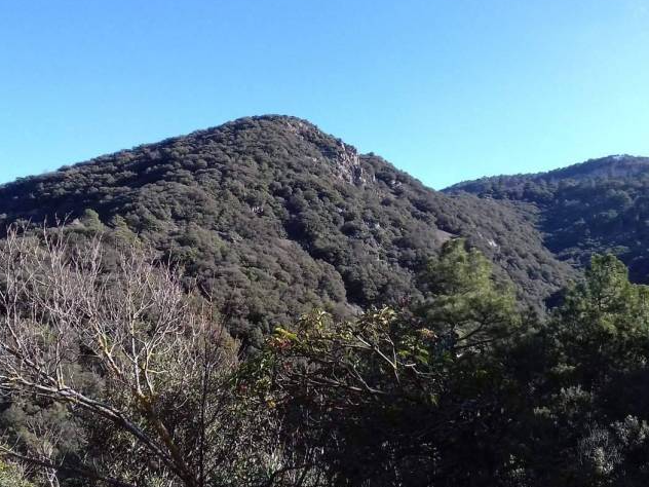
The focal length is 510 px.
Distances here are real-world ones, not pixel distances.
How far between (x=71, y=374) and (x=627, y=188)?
85.8 m

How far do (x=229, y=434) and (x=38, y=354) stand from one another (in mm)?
1939

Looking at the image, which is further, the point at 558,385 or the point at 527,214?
the point at 527,214

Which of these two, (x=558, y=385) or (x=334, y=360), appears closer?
(x=334, y=360)

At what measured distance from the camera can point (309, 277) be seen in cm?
3301

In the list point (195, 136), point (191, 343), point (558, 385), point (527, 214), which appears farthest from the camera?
point (527, 214)

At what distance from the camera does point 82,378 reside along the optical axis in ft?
30.3

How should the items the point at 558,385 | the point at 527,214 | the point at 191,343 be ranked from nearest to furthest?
the point at 191,343, the point at 558,385, the point at 527,214

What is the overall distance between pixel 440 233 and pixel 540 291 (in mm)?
12009

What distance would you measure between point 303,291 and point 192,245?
6.84m

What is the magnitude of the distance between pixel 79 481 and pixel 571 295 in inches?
502

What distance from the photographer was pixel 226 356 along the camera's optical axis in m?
6.87

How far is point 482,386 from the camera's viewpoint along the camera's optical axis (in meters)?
3.82

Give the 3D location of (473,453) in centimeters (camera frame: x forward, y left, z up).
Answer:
(339, -102, -144)

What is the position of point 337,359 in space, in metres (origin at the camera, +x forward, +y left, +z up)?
(4.13, -0.11, -0.94)

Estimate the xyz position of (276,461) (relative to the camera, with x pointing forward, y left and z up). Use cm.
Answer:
(473, 44, -202)

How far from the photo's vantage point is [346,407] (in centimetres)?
401

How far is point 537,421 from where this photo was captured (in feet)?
12.1

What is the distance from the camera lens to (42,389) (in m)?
4.29

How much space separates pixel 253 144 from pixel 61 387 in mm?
54781

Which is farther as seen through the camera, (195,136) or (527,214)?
(527,214)

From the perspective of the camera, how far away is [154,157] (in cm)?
5203

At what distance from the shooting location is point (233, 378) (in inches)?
173
